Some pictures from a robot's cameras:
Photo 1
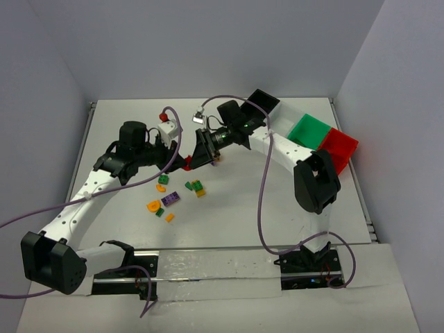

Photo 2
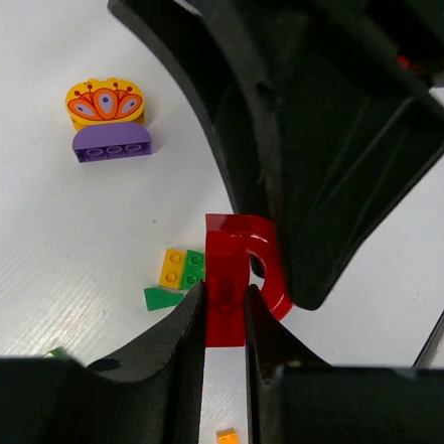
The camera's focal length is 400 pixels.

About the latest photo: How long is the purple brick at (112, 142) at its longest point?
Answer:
about 2.5 inches
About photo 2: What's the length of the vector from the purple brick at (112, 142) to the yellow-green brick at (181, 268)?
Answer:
about 4.6 inches
